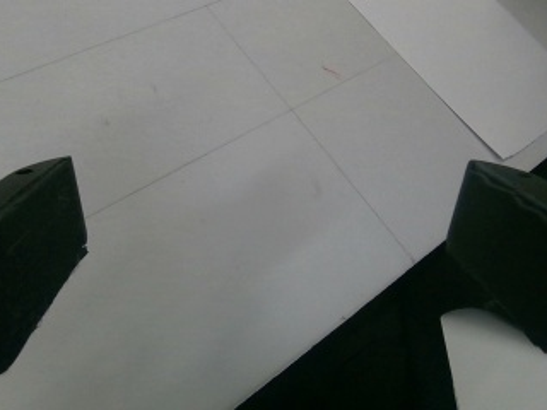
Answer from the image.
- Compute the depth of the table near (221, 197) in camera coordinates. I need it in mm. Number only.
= 187
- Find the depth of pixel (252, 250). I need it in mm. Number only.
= 180
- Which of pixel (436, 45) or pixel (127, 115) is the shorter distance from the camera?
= pixel (127, 115)
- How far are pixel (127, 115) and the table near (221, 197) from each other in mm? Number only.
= 68
